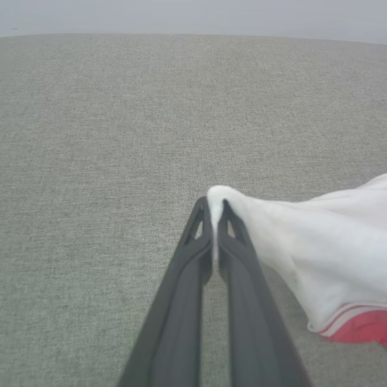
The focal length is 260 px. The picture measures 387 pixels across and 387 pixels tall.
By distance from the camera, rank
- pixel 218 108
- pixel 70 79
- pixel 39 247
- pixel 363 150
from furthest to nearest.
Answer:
pixel 70 79 → pixel 218 108 → pixel 363 150 → pixel 39 247

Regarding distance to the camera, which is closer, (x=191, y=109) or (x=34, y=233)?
(x=34, y=233)

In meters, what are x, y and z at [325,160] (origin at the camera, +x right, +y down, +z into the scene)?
(0.113, -0.028, 0.212)

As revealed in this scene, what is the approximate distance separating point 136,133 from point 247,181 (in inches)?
4.18

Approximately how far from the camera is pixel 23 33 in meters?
0.591

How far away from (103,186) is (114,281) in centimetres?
7.1

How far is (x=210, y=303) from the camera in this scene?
159 mm

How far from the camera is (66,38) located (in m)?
0.388

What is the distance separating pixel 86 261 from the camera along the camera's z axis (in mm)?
172

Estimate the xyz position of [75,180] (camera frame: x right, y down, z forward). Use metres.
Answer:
(-0.087, -0.010, 0.206)

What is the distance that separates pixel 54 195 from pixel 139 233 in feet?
0.231

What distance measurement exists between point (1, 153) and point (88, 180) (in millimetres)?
83

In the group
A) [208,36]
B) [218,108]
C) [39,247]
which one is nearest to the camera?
[39,247]

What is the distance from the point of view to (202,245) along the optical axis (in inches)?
3.09

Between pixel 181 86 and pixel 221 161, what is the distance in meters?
0.117

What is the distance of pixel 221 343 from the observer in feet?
0.487

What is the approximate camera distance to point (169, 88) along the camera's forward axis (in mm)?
279

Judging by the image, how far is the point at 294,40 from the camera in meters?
0.366

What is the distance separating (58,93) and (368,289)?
0.307 m

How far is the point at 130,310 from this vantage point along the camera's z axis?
0.157 m

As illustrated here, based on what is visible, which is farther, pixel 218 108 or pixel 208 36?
pixel 208 36

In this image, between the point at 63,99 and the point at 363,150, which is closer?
the point at 363,150

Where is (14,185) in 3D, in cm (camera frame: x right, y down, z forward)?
(-13.0, -0.6, 20.6)
